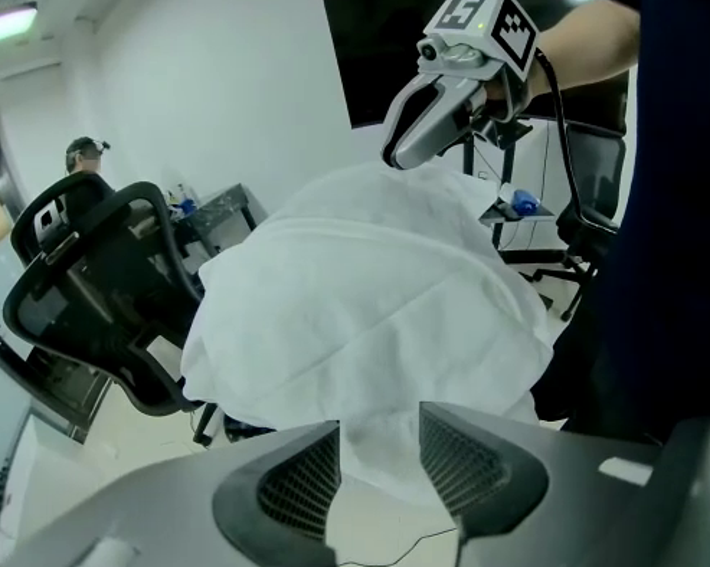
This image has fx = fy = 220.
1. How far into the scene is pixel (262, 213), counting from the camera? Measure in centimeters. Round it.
Around 149cm.
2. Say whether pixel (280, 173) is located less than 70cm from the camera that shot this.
No.
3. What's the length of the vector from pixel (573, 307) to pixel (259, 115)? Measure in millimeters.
Around 2127mm.
